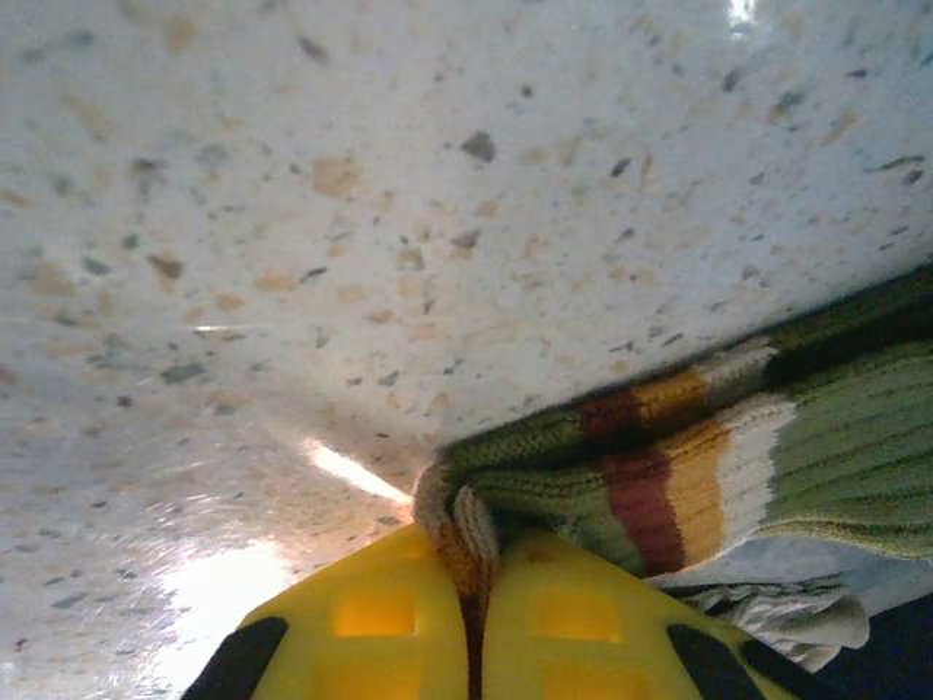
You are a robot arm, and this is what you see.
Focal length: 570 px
Compute the x-y correction (gripper frame, no approach) needed to point the gripper at the olive-green sock at 817,452. In m, please. Answer: Right: 0.058 m and up: 0.014 m
From the wrist camera view, how far is the olive sock at 846,452 from the fingertips? In m, please. Answer: 0.066 m
How far must I push the gripper forward so the fingertips line up with the olive-green sock at 817,452? In m, please. Answer: 0.010 m
